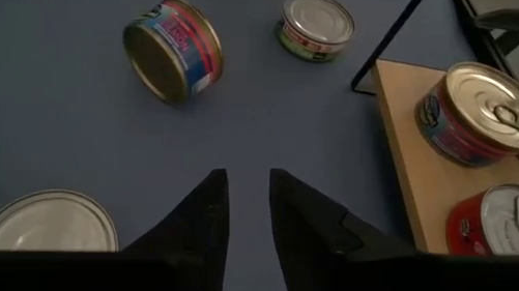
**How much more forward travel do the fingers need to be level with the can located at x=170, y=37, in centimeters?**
17.2 centimeters

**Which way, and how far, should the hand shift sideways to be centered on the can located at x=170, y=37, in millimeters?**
left: 45 millimeters

